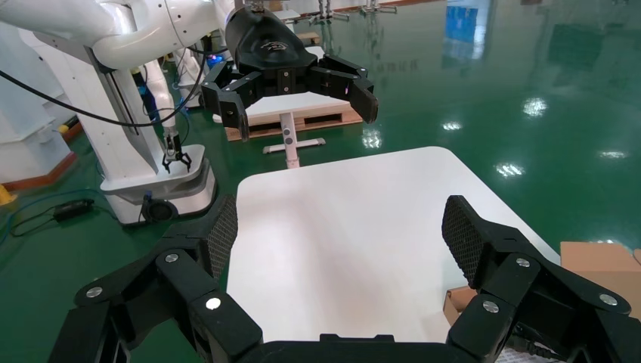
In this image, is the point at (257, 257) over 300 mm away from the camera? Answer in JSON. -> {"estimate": true}
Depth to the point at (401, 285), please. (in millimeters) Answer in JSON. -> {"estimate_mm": 541}
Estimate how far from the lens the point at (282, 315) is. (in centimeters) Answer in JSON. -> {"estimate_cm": 50.2}
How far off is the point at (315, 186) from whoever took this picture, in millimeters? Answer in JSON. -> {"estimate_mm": 784}
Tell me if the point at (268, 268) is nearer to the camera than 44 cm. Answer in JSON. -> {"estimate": false}
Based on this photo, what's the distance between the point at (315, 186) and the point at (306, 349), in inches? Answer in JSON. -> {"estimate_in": 28.3}
